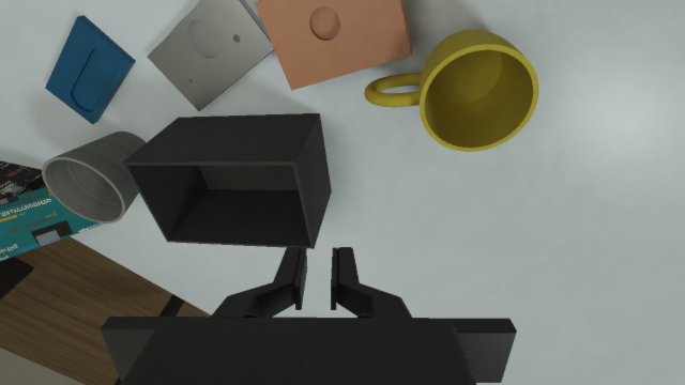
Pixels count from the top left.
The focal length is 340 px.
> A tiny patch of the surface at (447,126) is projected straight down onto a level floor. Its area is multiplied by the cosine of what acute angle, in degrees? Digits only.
87
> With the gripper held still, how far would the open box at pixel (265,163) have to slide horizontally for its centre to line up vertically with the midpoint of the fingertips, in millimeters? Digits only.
138
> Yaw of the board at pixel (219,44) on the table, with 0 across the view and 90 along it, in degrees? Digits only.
36
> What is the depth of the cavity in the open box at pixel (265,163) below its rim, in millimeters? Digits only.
86
